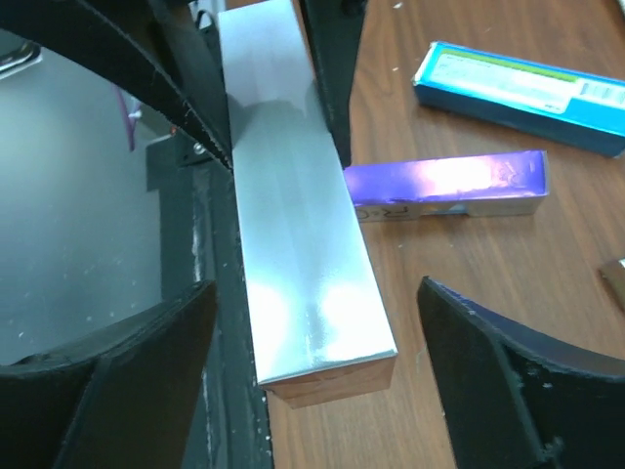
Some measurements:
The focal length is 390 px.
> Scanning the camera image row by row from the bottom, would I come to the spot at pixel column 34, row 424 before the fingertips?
yes
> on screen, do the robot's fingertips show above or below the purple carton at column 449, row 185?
below
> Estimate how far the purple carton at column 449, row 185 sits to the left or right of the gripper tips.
right 111 millimetres
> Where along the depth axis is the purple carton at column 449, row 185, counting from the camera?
324 millimetres
